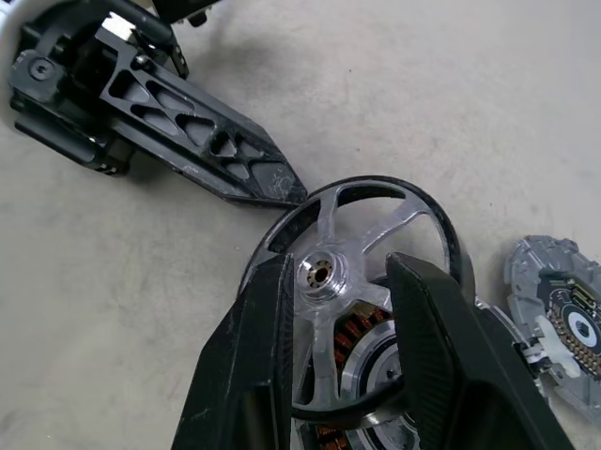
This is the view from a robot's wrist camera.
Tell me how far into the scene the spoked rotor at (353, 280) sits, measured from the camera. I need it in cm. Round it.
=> About 12 cm.
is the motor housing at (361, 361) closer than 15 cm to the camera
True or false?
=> True.
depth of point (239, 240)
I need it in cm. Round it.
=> Close to 15 cm.
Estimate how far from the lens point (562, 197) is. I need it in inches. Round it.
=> Looks like 7 in.
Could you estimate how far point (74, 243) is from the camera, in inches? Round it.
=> Its depth is about 6 in.
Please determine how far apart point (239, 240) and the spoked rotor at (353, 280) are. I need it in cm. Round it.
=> 5 cm or so.
